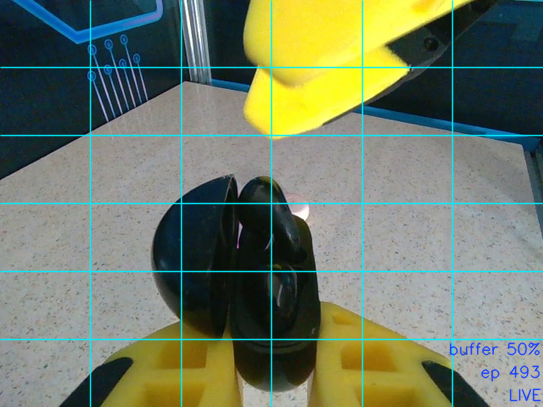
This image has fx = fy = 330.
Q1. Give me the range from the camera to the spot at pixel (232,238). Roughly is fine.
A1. ~8 centimetres

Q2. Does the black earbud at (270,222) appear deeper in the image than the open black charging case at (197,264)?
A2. yes

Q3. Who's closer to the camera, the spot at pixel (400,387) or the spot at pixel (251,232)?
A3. the spot at pixel (400,387)

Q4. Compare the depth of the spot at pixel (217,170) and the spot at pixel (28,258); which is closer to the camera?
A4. the spot at pixel (28,258)

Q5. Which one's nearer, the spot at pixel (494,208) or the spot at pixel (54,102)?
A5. the spot at pixel (494,208)

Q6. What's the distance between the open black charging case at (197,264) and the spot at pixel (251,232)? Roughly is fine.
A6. ~3 centimetres

